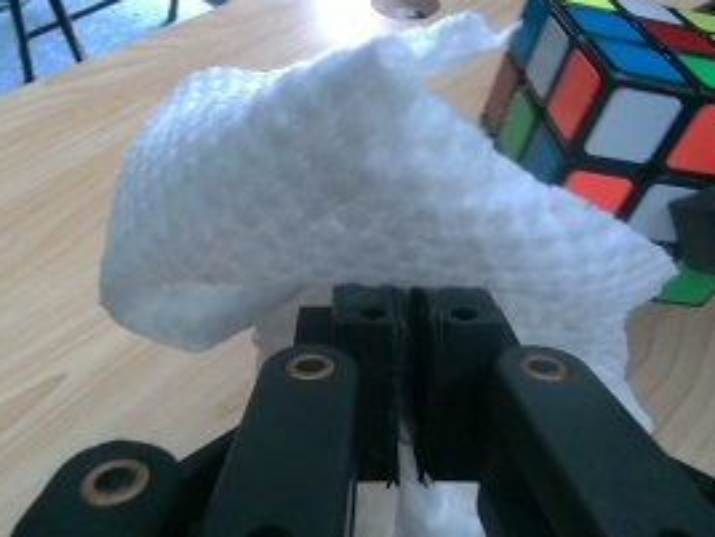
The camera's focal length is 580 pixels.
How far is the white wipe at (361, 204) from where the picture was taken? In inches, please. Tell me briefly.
Somewhere near 3.3 inches.

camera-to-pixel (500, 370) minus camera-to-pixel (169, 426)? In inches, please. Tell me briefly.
-5.4 inches, approximately.

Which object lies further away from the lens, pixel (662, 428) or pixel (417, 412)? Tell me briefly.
Probably pixel (662, 428).

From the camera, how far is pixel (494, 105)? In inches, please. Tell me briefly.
6.3 inches or so.

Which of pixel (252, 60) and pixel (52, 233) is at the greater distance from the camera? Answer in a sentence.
That's pixel (252, 60).

